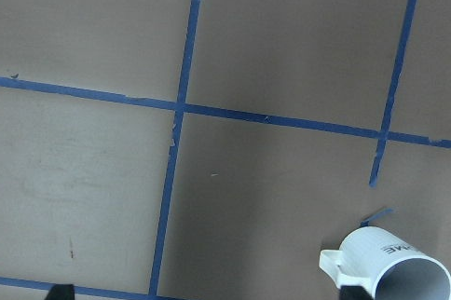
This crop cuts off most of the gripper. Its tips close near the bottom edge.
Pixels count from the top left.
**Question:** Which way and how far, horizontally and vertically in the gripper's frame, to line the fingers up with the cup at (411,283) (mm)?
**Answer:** 254 millimeters to the right / 138 millimeters down

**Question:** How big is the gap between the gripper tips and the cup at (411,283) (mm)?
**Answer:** ~423 millimeters

